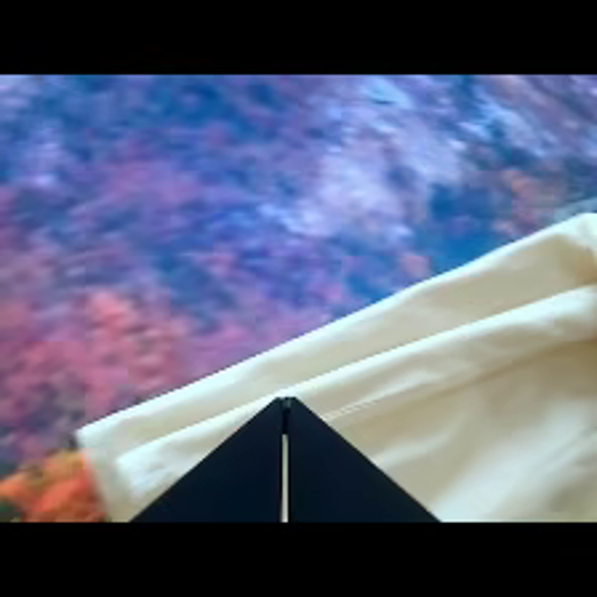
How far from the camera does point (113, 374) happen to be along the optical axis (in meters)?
0.374

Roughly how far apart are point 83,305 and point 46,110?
122 mm

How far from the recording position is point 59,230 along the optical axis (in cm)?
38.0

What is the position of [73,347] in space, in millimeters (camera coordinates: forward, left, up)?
(373, 121, -22)

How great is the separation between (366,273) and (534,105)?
160 millimetres

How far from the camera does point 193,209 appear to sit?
389 mm

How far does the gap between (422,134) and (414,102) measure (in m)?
0.022

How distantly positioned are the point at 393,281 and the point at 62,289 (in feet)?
0.652

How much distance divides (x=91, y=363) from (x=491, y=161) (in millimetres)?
279

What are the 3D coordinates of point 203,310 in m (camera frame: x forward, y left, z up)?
(0.384, 0.046, 0.000)

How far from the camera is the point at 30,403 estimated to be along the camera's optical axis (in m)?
0.367

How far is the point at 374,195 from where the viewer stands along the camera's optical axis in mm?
401

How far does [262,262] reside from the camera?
390 mm

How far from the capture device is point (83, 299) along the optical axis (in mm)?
377

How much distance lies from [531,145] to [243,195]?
0.190 meters

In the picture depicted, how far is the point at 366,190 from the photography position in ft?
1.314

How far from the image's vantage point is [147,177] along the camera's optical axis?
1.276ft

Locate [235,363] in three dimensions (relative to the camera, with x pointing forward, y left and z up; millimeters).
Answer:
(382, 27, -32)
